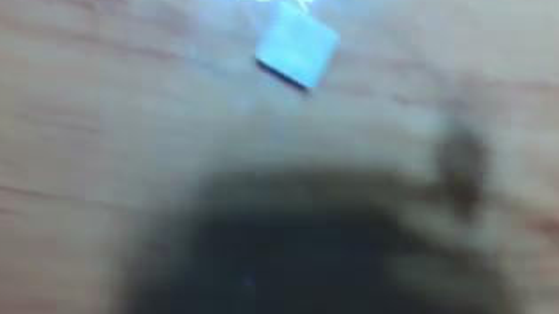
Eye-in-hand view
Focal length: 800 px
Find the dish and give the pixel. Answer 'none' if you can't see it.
none
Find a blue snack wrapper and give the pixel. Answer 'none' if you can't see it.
none
